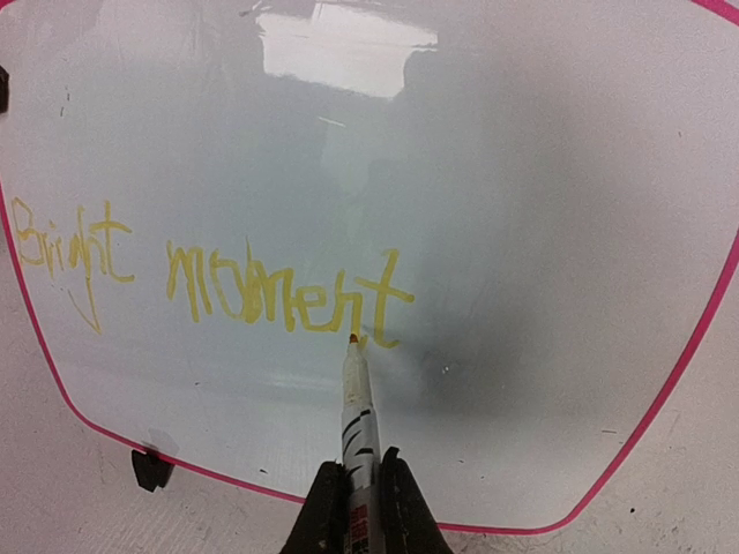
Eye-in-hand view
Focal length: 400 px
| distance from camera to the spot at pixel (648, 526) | 0.210 metres. |
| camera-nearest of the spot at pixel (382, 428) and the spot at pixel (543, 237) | The spot at pixel (543, 237). |
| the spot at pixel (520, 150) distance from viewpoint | 0.118 metres. |
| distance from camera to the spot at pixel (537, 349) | 0.151 metres. |
